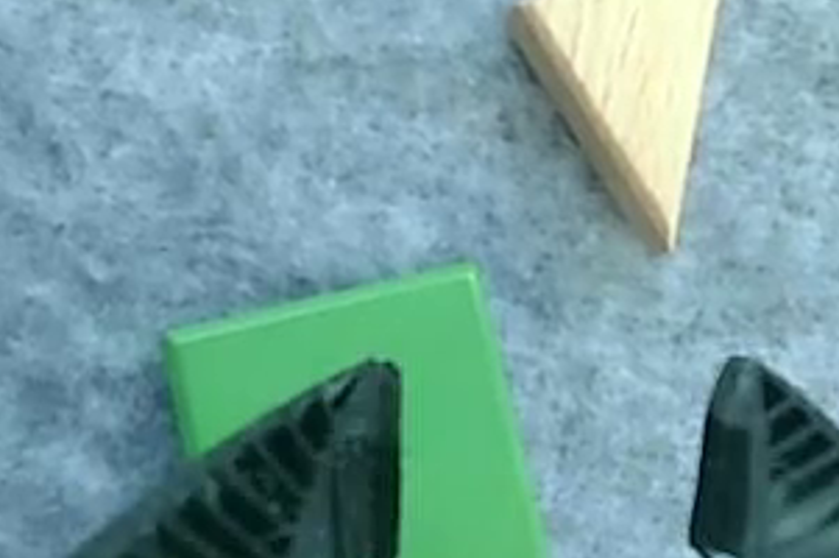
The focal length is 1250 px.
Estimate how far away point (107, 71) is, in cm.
14.5
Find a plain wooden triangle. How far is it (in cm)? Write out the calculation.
Pixel: (617, 37)
Opposite edges: (514, 34), (706, 69)
Apparent size = sqrt((706 - 514)^2 + (69 - 34)^2) = 195 px
Actual size: about 2.3 cm
Distance = focal length * actual size / apparent size = 1250 * 2.3 / 195 = 14.7 cm
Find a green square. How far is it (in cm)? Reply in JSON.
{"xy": [475, 531], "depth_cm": 13.6}
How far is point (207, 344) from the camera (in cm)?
13.4
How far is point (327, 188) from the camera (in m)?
0.148
